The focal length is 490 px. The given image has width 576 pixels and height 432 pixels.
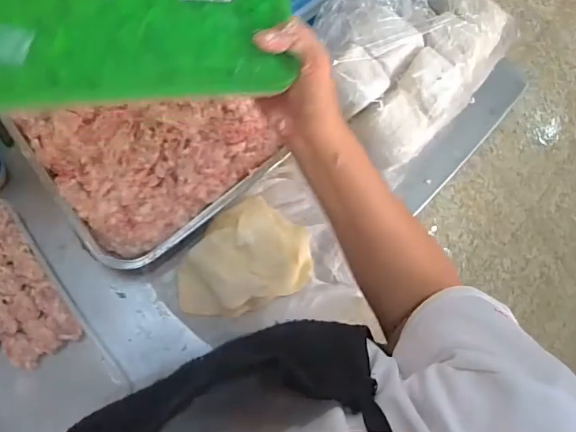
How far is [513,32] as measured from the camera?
67.7cm

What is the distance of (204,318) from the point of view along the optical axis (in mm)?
550

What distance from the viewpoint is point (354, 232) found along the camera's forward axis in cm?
40.5

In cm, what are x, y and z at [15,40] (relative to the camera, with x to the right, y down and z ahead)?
(-20.3, -13.4, 31.1)

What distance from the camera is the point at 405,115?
57.8cm

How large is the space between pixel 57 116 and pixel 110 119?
2.71 inches

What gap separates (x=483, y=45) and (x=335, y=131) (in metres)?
0.387

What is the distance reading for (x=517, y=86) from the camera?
66.55 inches

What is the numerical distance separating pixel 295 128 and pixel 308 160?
0.030 metres

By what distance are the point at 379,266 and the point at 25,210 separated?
424 millimetres

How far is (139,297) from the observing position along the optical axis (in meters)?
0.557

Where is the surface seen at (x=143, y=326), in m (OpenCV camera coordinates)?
(-0.164, 0.132, 0.545)

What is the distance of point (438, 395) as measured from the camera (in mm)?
237

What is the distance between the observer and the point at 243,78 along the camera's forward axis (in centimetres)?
34.8

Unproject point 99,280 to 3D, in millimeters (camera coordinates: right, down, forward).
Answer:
(-224, 81, 553)

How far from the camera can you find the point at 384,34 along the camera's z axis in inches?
24.19
